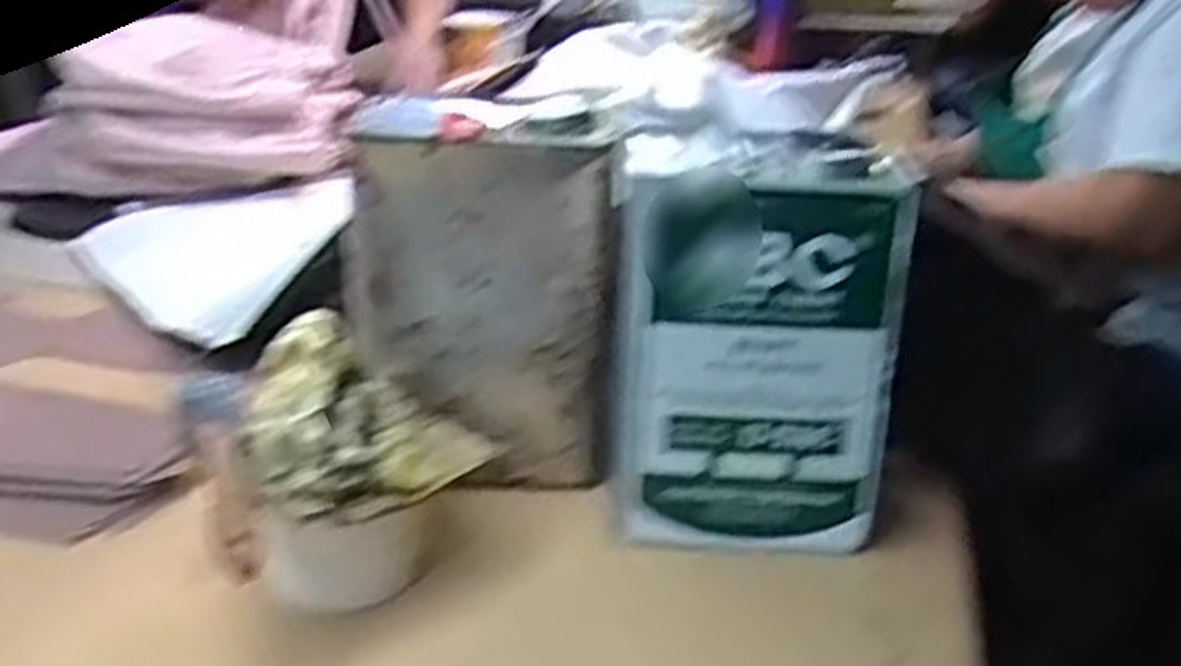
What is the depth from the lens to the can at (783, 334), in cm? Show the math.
Edge pixels: (768, 166), (768, 548)
True size across the view ≈ 22.3 cm
Apparent size = 548 − 166 = 382 px
Focal length ≈ 1180 px
Distance = focal length × true size / apparent size = 1180 × 22.3 / 382 = 68.9 cm
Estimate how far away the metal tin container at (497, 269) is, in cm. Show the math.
Edge pixels: (487, 129), (485, 484)
True size across the view ≈ 22.4 cm
Apparent size = √((487 − 485)² + (484 − 129)²) = 355 px
Distance = focal length × true size / apparent size = 1180 × 22.4 / 355 = 74.5 cm
